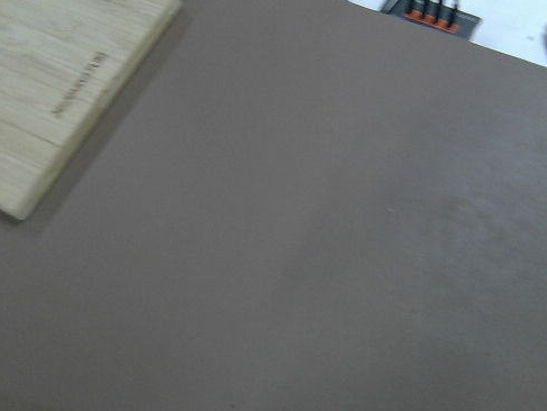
distance from camera to point column 193, row 370? Use inches. Leave out the unit.
14.2
How far does point column 176, row 173 sit from point column 541, row 115? Use inches. Leave out the unit.
11.6
For the log: distance between point column 288, row 190 and point column 264, row 327? Use inches. Leave out the unit.
4.2
